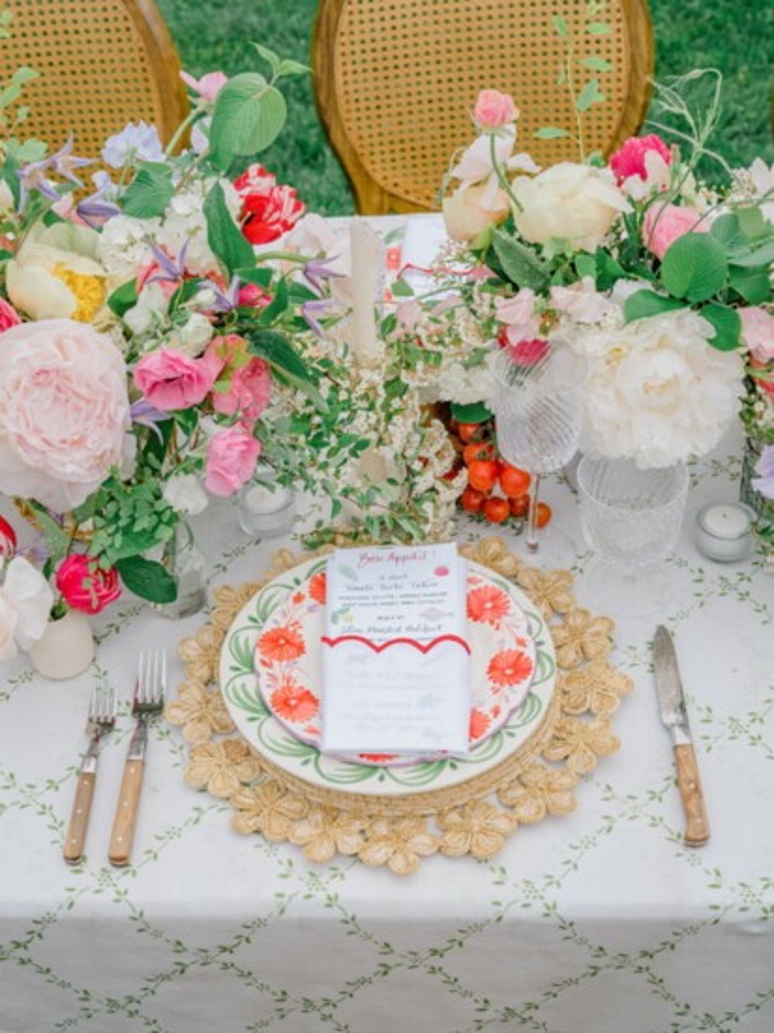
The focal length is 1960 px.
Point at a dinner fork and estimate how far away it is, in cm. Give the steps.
Position in the image: (137, 748)
Edges: (117, 865), (156, 651)
Size in the image = sqrt((156 - 117)^2 + (865 - 651)^2) = 218 px
Real size ≈ 18.3 cm
Depth = focal length * real size / size in the image = 1960 * 18.3 / 218 = 164.5 cm
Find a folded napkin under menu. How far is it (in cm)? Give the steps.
Position in the image: (396, 651)
Edges: (394, 752), (398, 546)
Size in the image = sqrt((398 - 394)^2 + (752 - 546)^2) = 206 px
Real size ≈ 17.2 cm
Depth = focal length * real size / size in the image = 1960 * 17.2 / 206 = 163.7 cm
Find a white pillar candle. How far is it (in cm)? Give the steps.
Position in the image: (366, 293)
Edges: (364, 220), (368, 368)
Size in the image = sqrt((368 - 364)^2 + (368 - 220)^2) = 148 px
Real size ≈ 12.4 cm
Depth = focal length * real size / size in the image = 1960 * 12.4 / 148 = 164.2 cm
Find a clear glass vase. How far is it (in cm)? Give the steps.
Position in the image: (184, 574)
Edges: (182, 522), (184, 615)
Size in the image = sqrt((184 - 182)^2 + (615 - 522)^2) = 93 px
Real size ≈ 8.2 cm
Depth = focal length * real size / size in the image = 1960 * 8.2 / 93 = 172.8 cm
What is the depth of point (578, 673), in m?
1.645
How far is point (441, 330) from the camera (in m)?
1.668
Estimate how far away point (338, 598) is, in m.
1.683
